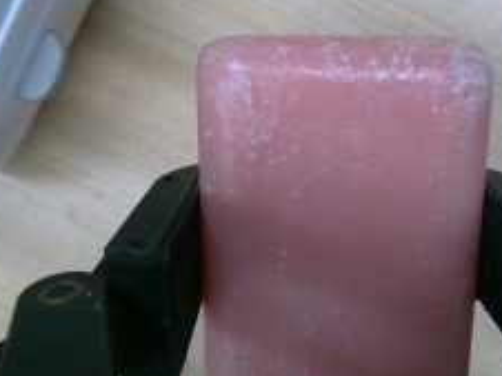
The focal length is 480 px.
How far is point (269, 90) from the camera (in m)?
0.077
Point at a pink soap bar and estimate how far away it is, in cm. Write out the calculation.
Position in the image: (345, 119)
Endpoints: (205, 234), (478, 234)
Apparent size = 478 - 205 = 273 px
Real size: about 4.7 cm
Depth = focal length * real size / apparent size = 480 * 4.7 / 273 = 8.3 cm
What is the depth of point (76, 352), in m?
0.056
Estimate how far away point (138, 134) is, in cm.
17.6
